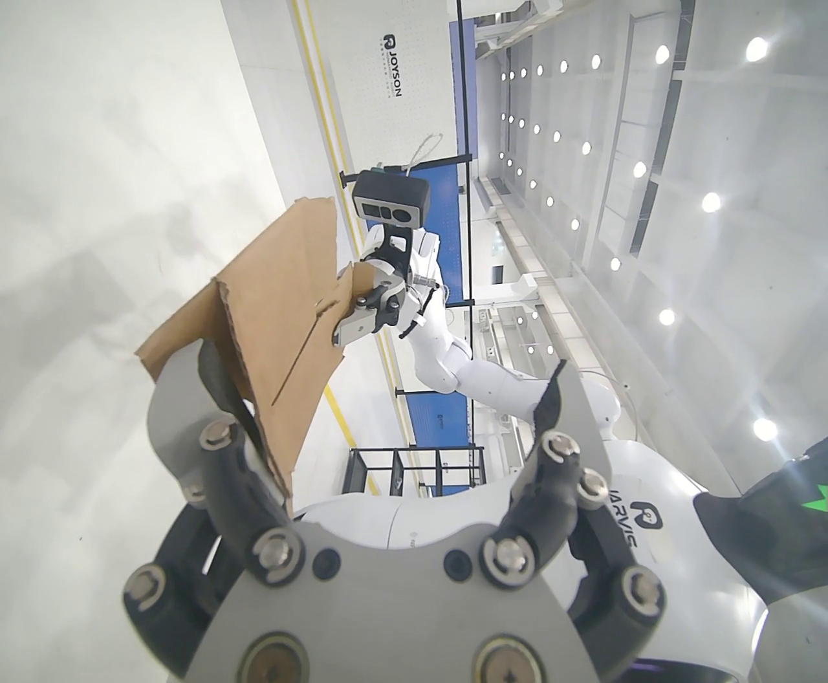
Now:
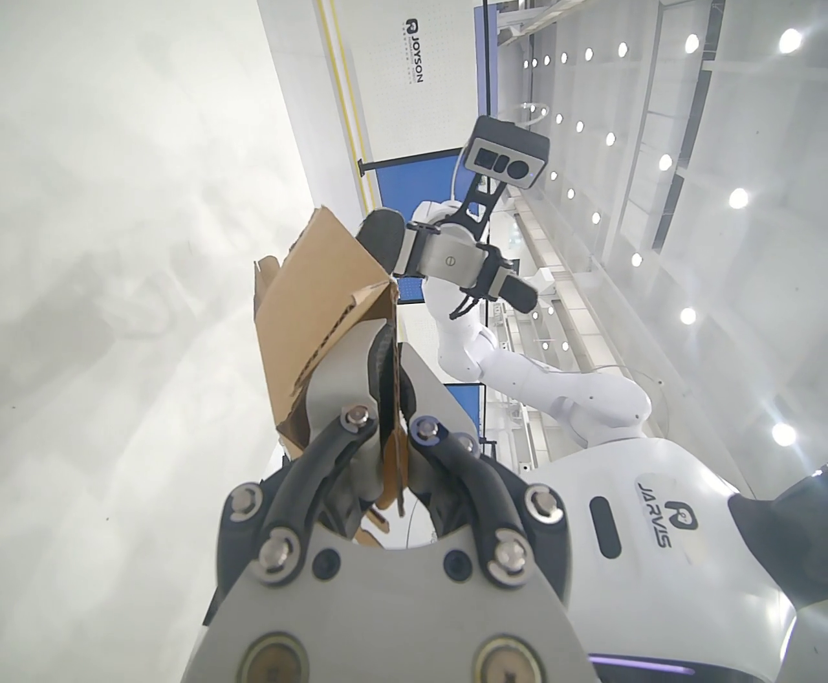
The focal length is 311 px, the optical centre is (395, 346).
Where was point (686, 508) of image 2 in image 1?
[651, 508]
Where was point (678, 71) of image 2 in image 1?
[650, 81]
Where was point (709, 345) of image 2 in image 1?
[689, 344]
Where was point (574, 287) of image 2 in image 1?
[557, 292]
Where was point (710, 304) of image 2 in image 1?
[688, 305]
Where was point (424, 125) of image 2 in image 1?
[404, 137]
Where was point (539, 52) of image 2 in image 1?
[515, 64]
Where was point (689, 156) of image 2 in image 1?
[663, 163]
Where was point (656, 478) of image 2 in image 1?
[623, 479]
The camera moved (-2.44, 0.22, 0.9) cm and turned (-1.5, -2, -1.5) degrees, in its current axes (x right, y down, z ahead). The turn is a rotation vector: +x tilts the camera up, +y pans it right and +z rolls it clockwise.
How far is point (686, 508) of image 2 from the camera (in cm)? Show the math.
Same point in image 1: (651, 508)
Lens distortion: too large to triangulate
Depth by eye: about 31.8 cm
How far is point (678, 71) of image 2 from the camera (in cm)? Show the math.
Same point in image 1: (650, 81)
Lens distortion: too large to triangulate
Depth by eye: about 335.5 cm
